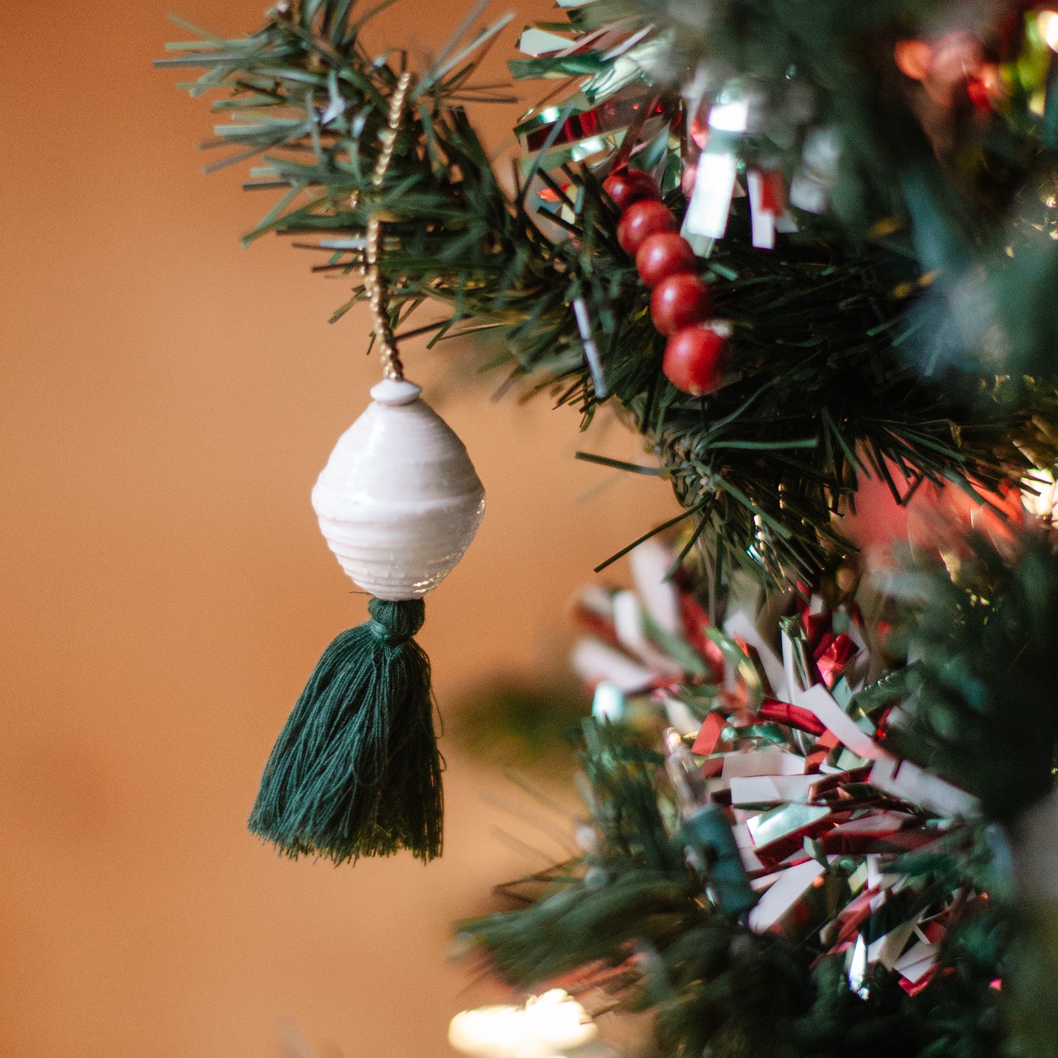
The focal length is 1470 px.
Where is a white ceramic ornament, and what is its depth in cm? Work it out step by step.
Location: (399, 495)
Edges: (397, 599), (399, 381)
Size in the image = sqrt((399 - 397)^2 + (599 - 381)^2) = 218 px
Actual size ≈ 4.5 cm
Distance from the camera = focal length * actual size / size in the image = 1470 * 4.5 / 218 = 30.3 cm
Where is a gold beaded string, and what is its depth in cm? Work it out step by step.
Location: (375, 236)
Edges: (383, 375), (402, 73)
Size in the image = sqrt((402 - 383)^2 + (375 - 73)^2) = 303 px
Actual size ≈ 5.8 cm
Distance from the camera = focal length * actual size / size in the image = 1470 * 5.8 / 303 = 28.1 cm
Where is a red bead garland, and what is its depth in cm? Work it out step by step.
Location: (669, 285)
Edges: (627, 172), (711, 391)
Size in the image = sqrt((711 - 627)^2 + (391 - 172)^2) = 235 px
Actual size ≈ 4.1 cm
Distance from the camera = focal length * actual size / size in the image = 1470 * 4.1 / 235 = 25.6 cm
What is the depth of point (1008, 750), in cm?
21.1
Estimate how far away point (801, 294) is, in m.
0.268
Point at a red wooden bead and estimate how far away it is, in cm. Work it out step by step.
Location: (694, 360)
Edges: (689, 393), (701, 324)
Size in the image = sqrt((701 - 689)^2 + (393 - 324)^2) = 70 px
Actual size ≈ 1.2 cm
Distance from the camera = focal length * actual size / size in the image = 1470 * 1.2 / 70 = 25.2 cm
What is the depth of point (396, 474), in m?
0.302
